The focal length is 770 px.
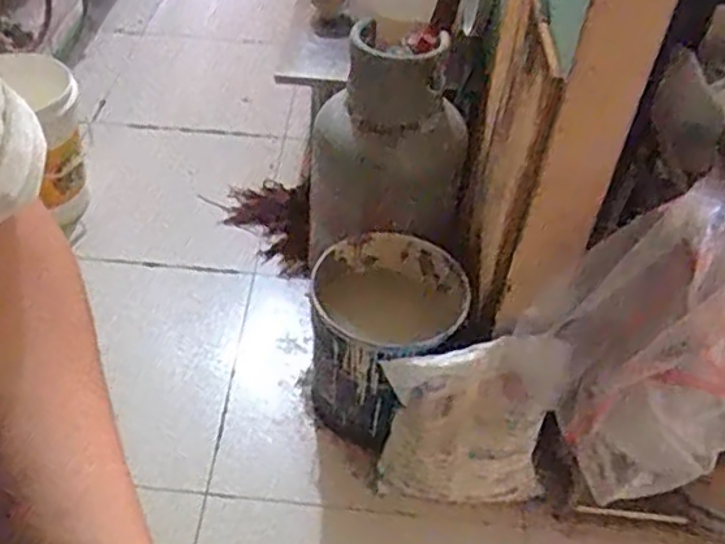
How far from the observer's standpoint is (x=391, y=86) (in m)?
1.374

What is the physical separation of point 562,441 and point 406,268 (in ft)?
1.430

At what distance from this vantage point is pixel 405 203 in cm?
147.0

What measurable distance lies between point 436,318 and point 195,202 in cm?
85.9

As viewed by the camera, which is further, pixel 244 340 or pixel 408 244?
pixel 244 340

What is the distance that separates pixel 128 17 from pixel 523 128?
6.063 feet

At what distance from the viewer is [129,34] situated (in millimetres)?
2556

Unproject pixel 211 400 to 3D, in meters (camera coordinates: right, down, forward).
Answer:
(-0.316, 0.267, 1.609)

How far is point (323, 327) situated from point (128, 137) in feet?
3.810

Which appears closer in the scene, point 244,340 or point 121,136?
point 244,340

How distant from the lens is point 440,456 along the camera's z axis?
1385 mm

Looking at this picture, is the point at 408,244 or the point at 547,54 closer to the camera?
the point at 547,54

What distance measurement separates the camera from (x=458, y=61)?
4.972ft

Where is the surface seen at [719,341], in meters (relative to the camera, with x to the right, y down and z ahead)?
(0.467, 0.091, 1.049)

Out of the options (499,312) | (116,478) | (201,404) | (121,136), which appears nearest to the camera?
(116,478)

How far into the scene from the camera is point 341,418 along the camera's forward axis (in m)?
1.467

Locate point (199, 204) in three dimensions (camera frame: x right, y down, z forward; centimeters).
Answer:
(-43.4, -17.9, 203.3)

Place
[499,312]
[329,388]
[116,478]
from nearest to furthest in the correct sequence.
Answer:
[116,478]
[499,312]
[329,388]

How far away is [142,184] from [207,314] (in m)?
0.556

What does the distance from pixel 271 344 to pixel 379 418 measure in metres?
0.397

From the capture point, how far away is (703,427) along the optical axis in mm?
1094

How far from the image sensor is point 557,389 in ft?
4.065

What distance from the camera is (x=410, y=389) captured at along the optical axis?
1.338 m
